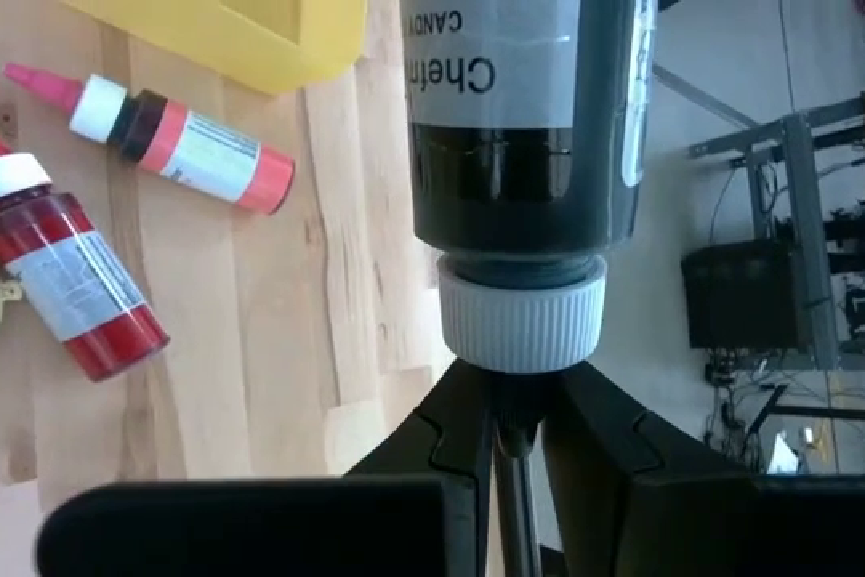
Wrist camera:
Prompt: With scissors working down from the picture's top, which of the white cap at <103, 96> or the red bottle at <47, 246> do they reach first?
(A) the red bottle
(B) the white cap
Response: B

Prompt: Starting at the middle of the photo, does the path to the red bottle at <47, 246> head away from or towards the right border?
(A) towards
(B) away from
Response: B

